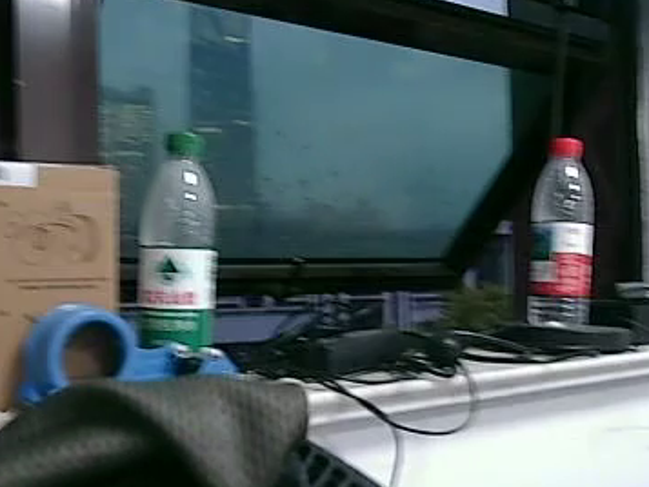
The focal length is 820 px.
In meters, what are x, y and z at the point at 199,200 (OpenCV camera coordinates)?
(-0.090, -0.031, 0.595)

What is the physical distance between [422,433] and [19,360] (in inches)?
12.19

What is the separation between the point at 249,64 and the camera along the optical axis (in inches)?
34.16

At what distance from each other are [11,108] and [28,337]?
188mm

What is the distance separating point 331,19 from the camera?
912 millimetres

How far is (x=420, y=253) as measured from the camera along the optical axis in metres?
1.002

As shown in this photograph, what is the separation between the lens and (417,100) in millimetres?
1004

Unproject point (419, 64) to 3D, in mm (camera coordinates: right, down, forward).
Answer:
(114, -215, 1004)

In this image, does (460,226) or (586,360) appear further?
(460,226)

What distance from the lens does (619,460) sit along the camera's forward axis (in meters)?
0.826

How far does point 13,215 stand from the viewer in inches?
20.69

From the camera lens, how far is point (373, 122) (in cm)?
96.7

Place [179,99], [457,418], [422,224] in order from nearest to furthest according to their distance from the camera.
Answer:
[457,418], [179,99], [422,224]

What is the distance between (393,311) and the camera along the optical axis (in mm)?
966

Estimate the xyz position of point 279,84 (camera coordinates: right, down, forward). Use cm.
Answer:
(-4.8, -16.9, 89.0)

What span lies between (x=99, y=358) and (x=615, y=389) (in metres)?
0.534

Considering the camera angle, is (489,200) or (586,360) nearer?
(586,360)

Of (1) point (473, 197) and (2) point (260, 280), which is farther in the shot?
(1) point (473, 197)

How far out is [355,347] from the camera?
2.087 ft

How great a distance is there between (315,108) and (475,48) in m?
0.244

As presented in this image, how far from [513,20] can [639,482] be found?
0.578 meters

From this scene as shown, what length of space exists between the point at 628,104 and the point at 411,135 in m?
0.337

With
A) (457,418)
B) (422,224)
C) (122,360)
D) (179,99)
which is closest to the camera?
(122,360)
